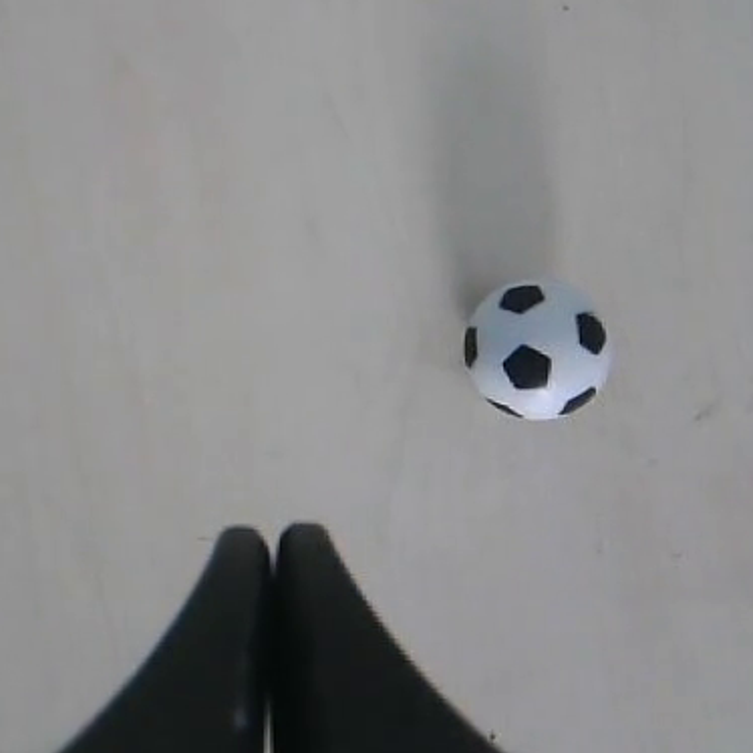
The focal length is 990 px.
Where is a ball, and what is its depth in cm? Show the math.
Location: (538, 349)
Edges: (512, 284), (562, 416)
Apparent size = sqrt((562 - 512)**2 + (416 - 284)**2) = 141 px
Actual size ~ 3.4 cm
Depth = focal length * actual size / apparent size = 990 * 3.4 / 141 = 23.9 cm
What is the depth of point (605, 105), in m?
0.276
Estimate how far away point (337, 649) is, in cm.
8.7
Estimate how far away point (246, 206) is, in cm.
25.9
